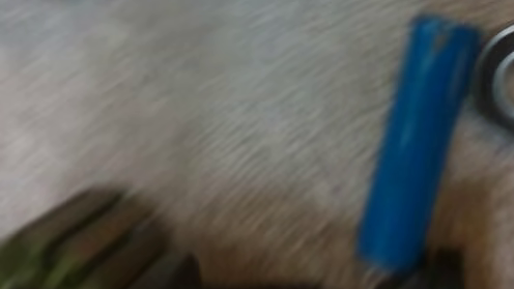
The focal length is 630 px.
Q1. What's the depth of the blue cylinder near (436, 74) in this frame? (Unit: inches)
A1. About 6.0 in.

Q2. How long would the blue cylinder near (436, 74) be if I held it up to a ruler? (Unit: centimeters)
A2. About 6.8 cm.

